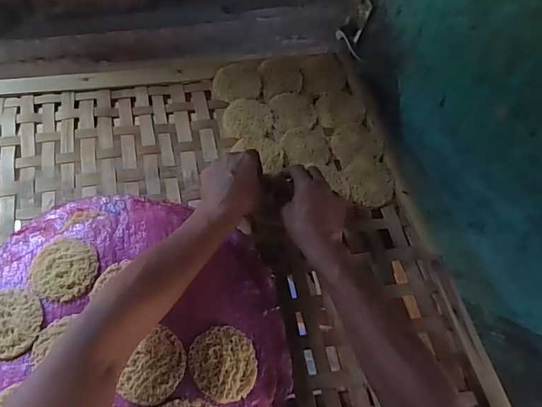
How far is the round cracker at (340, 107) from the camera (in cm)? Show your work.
Edges: (316, 110), (365, 110)
Actual span ≈ 8.1 cm
Apparent span = 365 - 316 = 49 px
Focal length ≈ 430 px
Depth = focal length * actual span / apparent span = 430 * 8.1 / 49 = 71.1 cm
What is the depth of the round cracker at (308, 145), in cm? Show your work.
Edges: (281, 147), (329, 147)
Actual span ≈ 7.4 cm
Apparent span = 329 - 281 = 48 px
Depth = focal length * actual span / apparent span = 430 * 7.4 / 48 = 66.3 cm
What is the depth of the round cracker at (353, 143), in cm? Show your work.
Edges: (330, 145), (383, 145)
Actual span ≈ 8.3 cm
Apparent span = 383 - 330 = 53 px
Depth = focal length * actual span / apparent span = 430 * 8.3 / 53 = 67.3 cm
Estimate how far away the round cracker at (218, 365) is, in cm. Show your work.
Edges: (222, 325), (222, 404)
Actual span ≈ 8.8 cm
Apparent span = 404 - 325 = 79 px
Depth = focal length * actual span / apparent span = 430 * 8.8 / 79 = 47.9 cm
